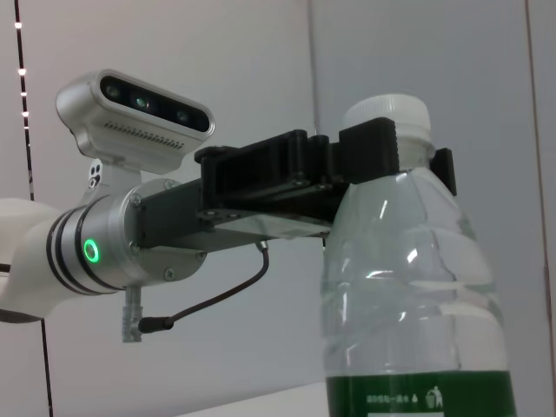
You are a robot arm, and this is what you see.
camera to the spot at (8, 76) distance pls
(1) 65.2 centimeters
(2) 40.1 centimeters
1
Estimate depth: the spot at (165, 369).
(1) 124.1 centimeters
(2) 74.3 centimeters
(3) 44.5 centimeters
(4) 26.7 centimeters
2
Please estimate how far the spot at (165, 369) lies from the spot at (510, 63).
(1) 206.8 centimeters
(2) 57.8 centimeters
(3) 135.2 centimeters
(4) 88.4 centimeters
2
